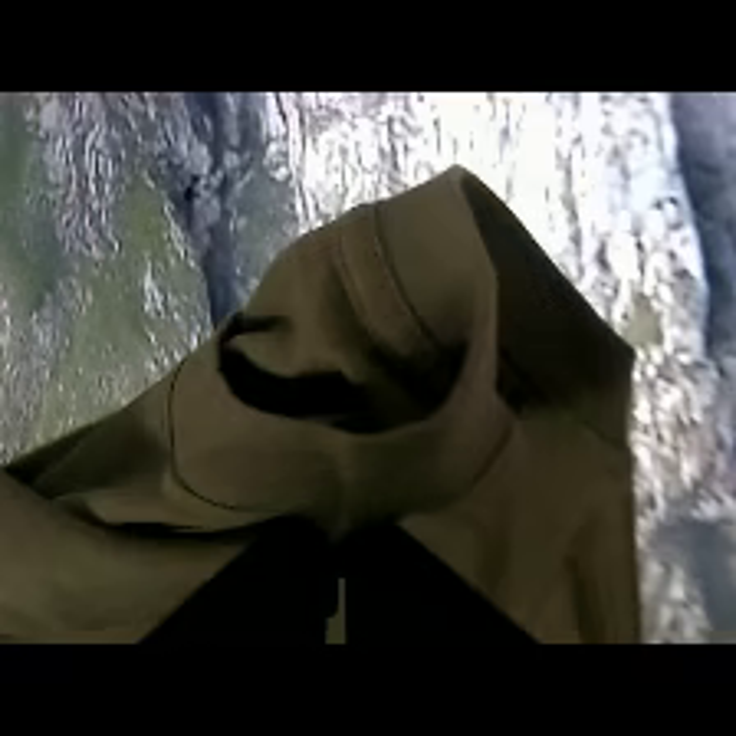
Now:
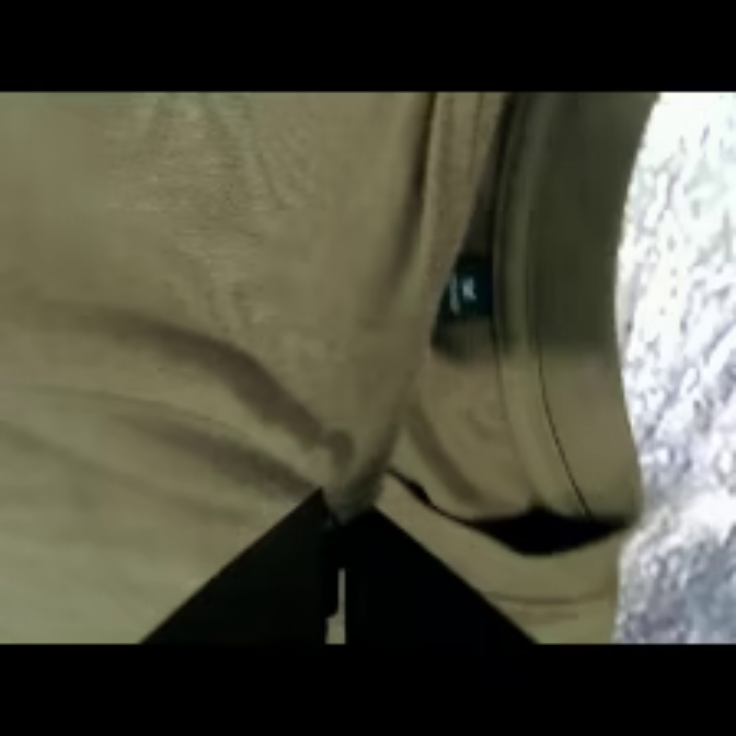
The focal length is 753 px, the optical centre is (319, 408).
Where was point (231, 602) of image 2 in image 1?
on the gripper
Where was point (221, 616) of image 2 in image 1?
on the gripper
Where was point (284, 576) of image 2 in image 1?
on the gripper
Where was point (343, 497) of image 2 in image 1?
on the gripper
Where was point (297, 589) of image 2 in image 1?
on the gripper
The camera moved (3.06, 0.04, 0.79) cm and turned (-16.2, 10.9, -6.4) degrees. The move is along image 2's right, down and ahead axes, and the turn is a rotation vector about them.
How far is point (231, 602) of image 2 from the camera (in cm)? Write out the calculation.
Match in image 1: it moves with the camera, so can't triangulate
Estimated depth ≈ 10.9 cm
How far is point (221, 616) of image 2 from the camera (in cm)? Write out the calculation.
Match in image 1: it moves with the camera, so can't triangulate
Estimated depth ≈ 10.5 cm
